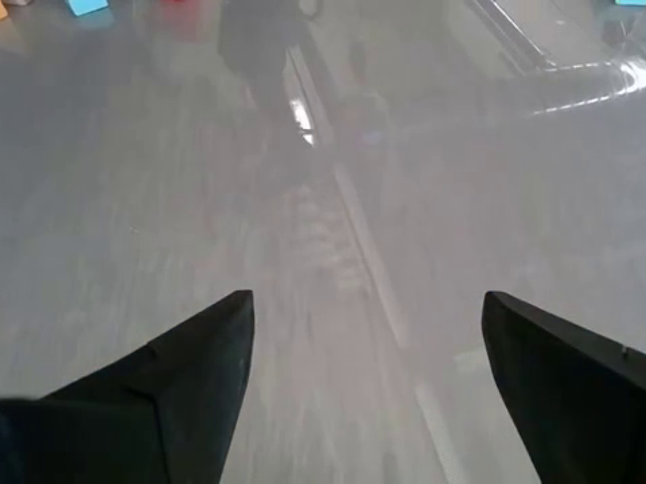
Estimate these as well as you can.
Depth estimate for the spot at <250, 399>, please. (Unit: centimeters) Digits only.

19.2

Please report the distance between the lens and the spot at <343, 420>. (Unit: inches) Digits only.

7.4

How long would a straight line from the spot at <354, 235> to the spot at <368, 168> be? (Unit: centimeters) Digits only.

5.3

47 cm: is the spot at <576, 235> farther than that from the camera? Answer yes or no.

No.

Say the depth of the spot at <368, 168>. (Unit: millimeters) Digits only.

275

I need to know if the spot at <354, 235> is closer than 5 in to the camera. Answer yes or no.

No.

